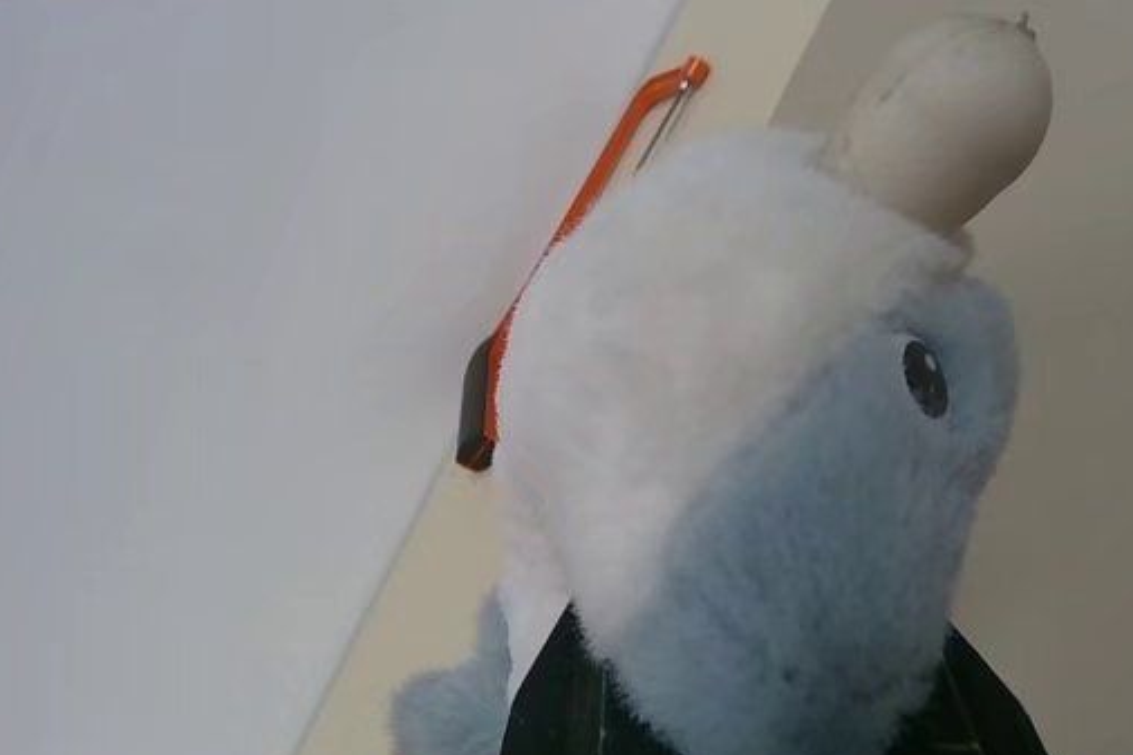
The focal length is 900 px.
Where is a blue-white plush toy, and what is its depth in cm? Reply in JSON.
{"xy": [757, 390], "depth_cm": 6.5}
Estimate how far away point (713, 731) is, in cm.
6.1
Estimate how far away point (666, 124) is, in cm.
54.8
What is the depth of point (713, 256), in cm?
7.0
